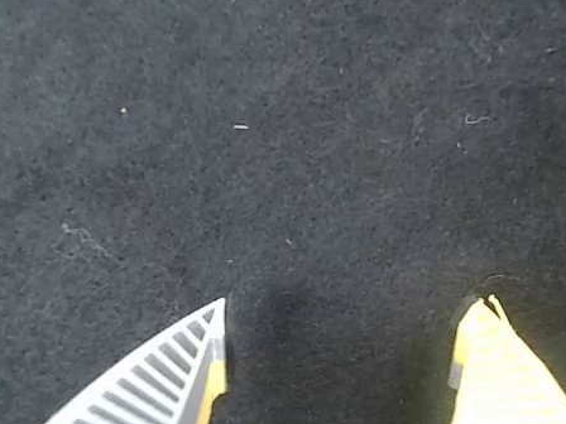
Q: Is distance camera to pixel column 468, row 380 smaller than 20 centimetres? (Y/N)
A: Y.
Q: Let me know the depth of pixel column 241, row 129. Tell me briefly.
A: Somewhere near 14 centimetres.
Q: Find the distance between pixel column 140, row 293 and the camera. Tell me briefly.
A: About 14 centimetres from the camera.
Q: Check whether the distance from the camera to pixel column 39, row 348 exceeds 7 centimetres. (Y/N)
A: Y.
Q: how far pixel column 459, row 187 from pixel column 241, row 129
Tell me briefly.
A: Best guess: 6 centimetres.
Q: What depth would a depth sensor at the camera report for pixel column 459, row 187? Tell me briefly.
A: Approximately 14 centimetres.
